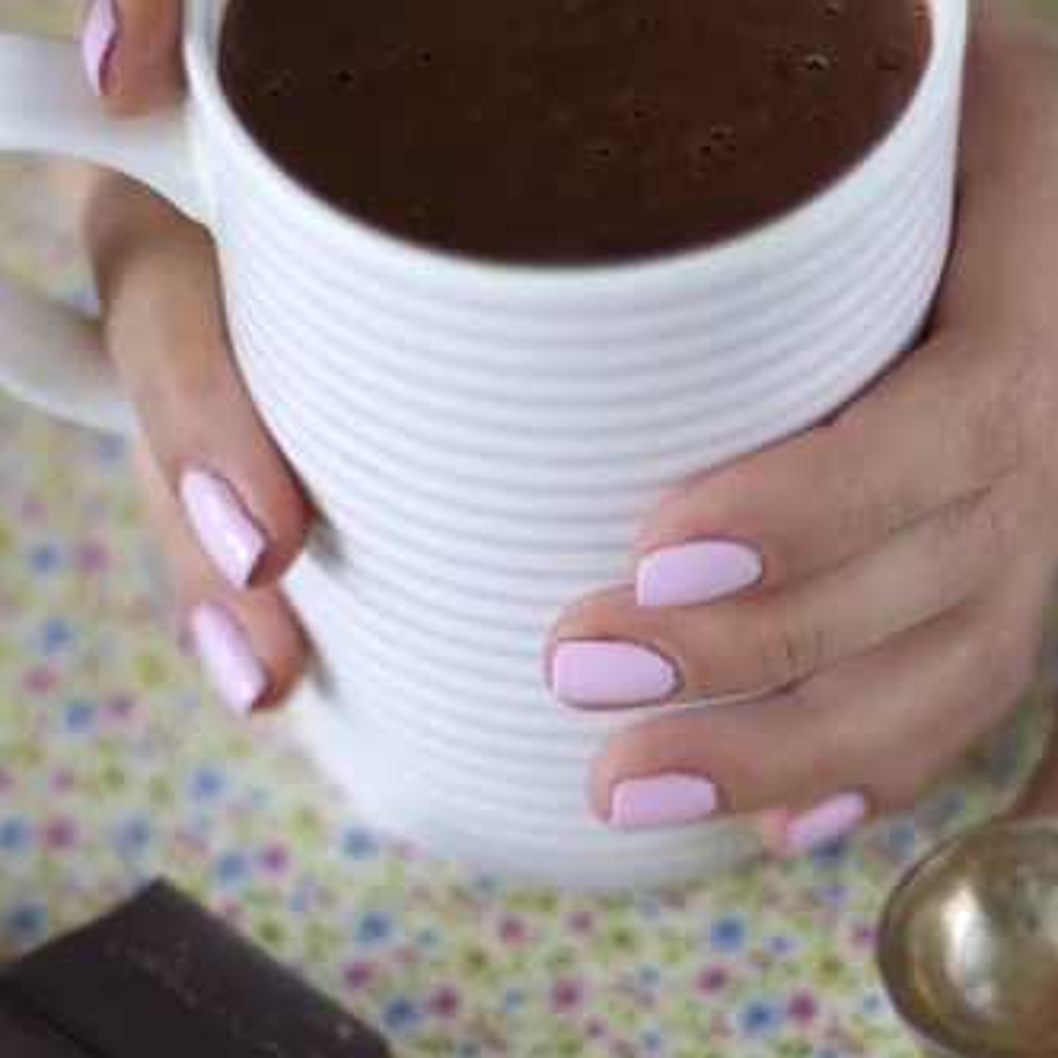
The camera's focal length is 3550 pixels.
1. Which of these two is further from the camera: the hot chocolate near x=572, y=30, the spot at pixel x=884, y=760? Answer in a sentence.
Checking the hot chocolate near x=572, y=30 against the spot at pixel x=884, y=760, the farther from the camera turns out to be the spot at pixel x=884, y=760.
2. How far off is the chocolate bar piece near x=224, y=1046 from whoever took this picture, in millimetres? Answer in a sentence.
The distance between the lens and the chocolate bar piece near x=224, y=1046 is 438 millimetres.
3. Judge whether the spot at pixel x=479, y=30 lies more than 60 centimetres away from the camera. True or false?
False.
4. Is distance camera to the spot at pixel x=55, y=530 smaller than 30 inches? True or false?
True.
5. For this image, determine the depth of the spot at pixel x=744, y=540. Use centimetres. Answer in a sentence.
In this image, the depth of the spot at pixel x=744, y=540 is roughly 39.2 centimetres.
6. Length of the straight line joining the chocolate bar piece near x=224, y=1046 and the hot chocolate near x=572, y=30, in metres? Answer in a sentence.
Between the chocolate bar piece near x=224, y=1046 and the hot chocolate near x=572, y=30, the distance is 0.132 metres.
